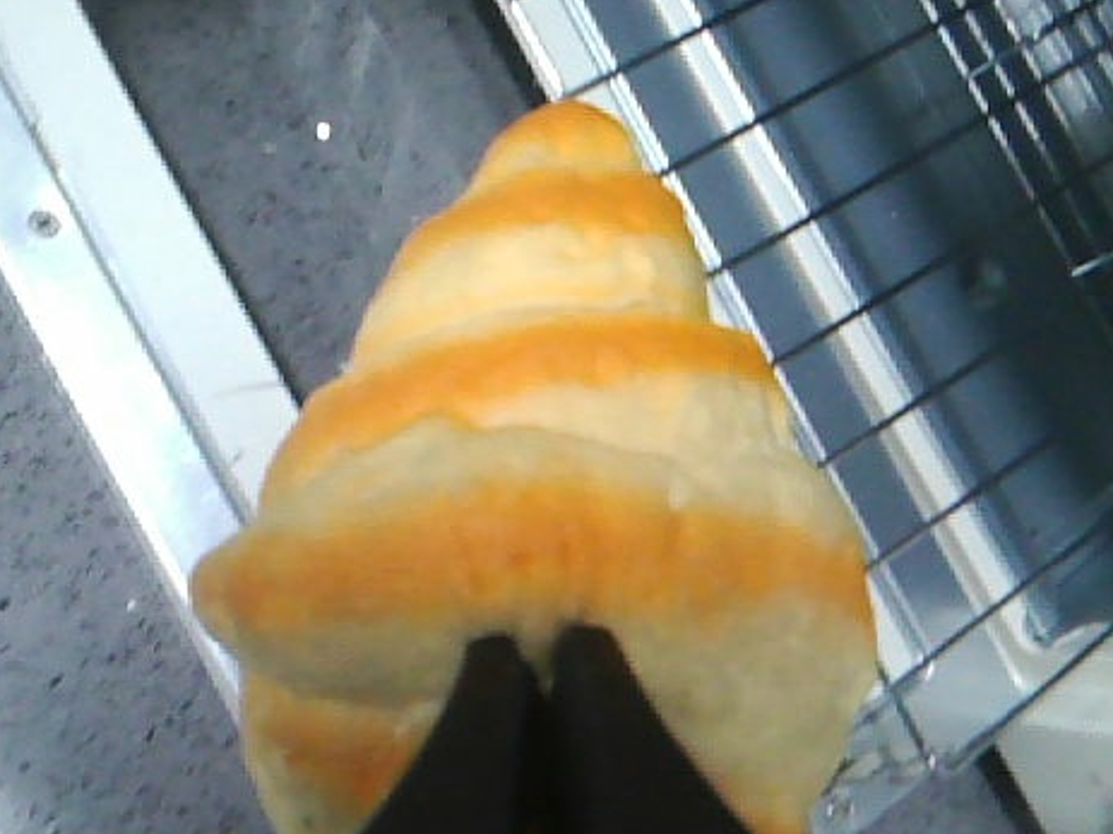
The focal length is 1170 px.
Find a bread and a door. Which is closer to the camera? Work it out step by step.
Bread: pixel (546, 457), depth ≈ 11.3 cm
Door: pixel (42, 212), depth ≈ 24.2 cm
Depths: 11.3 < 24.2
Closer to the camera: bread
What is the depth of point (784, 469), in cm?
12.6
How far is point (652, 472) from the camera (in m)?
0.116
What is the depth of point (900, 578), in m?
0.296
